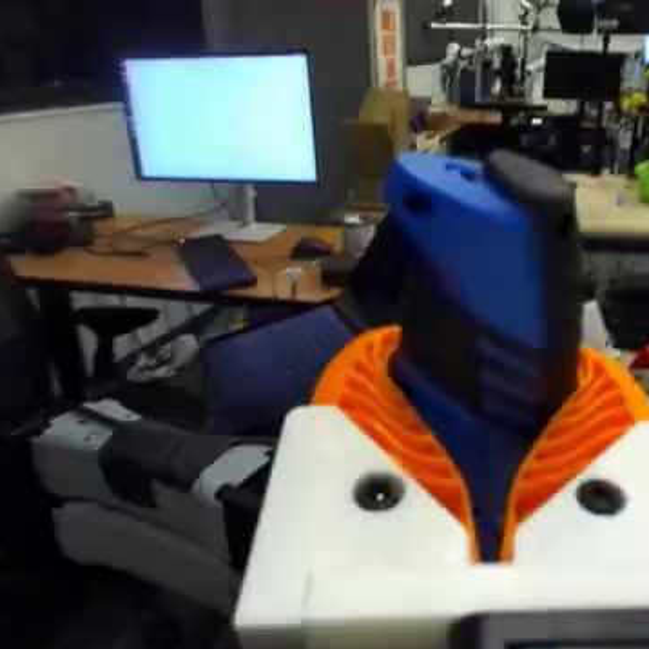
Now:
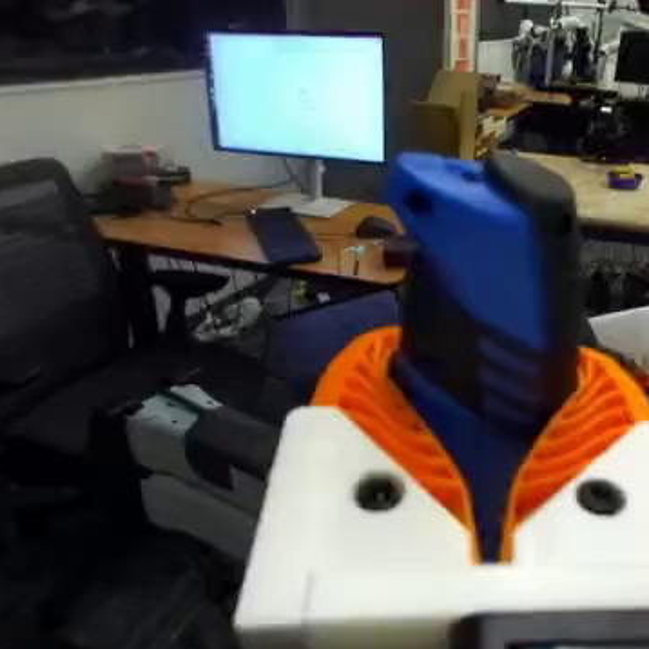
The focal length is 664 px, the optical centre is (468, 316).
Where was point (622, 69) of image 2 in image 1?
[549, 86]
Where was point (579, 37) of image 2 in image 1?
[505, 54]
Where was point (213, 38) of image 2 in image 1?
[128, 65]
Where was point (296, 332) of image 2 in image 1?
[234, 355]
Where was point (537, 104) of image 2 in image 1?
[468, 124]
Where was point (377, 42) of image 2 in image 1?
[302, 60]
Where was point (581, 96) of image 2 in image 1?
[510, 115]
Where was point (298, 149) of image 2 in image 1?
[227, 174]
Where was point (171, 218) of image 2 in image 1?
[93, 253]
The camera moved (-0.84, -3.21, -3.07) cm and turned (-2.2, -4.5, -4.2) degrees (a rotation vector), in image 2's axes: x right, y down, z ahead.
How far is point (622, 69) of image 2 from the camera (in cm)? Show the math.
Match in image 1: (549, 86)
Lens distortion: small
Corrected for the turn = (549, 86) rotated by (2.2, 4.5, 4.2) degrees = (622, 62)
Parallax in y = 62 - 69 = -7 px, too small to triangulate
Depth by eye: about 481.1 cm
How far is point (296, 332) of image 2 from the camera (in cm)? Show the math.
Match in image 1: (234, 355)
Lens distortion: small
Corrected for the turn = (234, 355) rotated by (2.2, 4.5, 4.2) degrees = (290, 314)
Parallax in y = 314 - 332 = -18 px
Pixels from centre = 314 - 316 = -2 px
Depth = (focal length * move down - pixels from centre * move ahead) / parallax = (664 * (-3.21) - (-2) * (-3.07)) / (-18) = (-2131.44 - 6.14) / (-18) = -2137.58 / (-18) = 118.8 cm
